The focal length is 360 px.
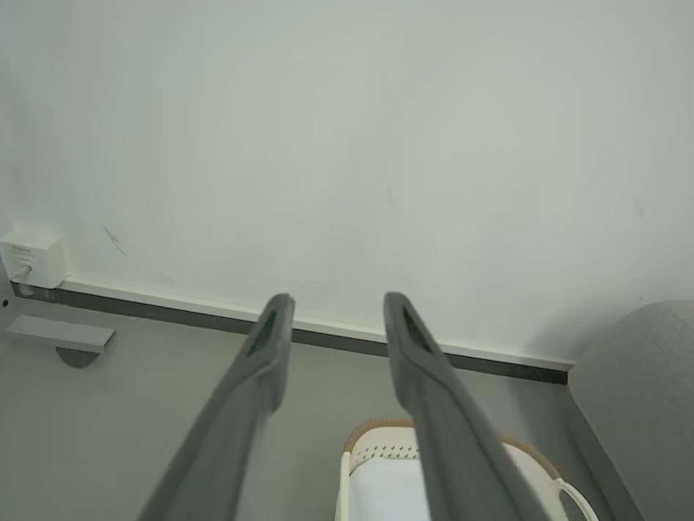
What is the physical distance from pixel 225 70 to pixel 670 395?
78.4 cm

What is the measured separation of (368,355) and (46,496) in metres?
0.593

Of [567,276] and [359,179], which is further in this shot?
[567,276]

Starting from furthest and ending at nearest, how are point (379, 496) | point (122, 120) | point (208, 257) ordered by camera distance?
point (208, 257) → point (122, 120) → point (379, 496)

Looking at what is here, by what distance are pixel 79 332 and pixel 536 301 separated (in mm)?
856

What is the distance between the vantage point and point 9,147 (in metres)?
0.562

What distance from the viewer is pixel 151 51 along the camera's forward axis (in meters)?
0.504

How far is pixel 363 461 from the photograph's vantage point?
0.504 m

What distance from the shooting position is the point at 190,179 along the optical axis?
599 millimetres

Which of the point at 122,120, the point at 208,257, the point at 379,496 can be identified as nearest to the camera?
the point at 379,496

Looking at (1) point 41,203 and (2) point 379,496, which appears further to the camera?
(1) point 41,203

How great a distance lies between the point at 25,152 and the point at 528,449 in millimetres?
913

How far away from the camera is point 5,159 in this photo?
0.571 metres

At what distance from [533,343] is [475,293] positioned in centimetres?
20.5

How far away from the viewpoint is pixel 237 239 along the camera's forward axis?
658 millimetres

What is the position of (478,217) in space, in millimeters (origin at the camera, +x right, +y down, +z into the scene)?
(230, -75, 645)

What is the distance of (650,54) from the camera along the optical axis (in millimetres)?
520

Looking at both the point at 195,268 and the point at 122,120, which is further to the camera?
the point at 195,268

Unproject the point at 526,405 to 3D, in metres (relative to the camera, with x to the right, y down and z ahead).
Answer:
(0.388, 0.314, 0.775)

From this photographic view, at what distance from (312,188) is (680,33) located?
568mm

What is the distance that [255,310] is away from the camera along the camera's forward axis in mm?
738

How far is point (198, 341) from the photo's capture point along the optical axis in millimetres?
724

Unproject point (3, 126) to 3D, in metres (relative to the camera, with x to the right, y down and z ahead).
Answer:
(-0.559, -0.219, 0.545)
